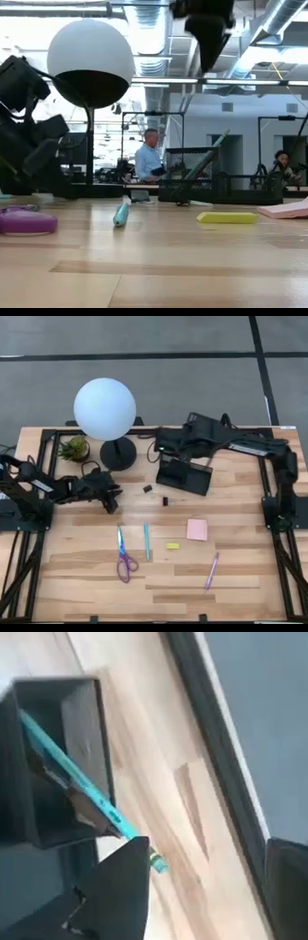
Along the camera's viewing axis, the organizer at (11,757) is 0.289 metres out.
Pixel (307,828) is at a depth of 1.788 metres.
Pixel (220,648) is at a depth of 1.530 metres.
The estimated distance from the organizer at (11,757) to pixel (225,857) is 0.254 metres.
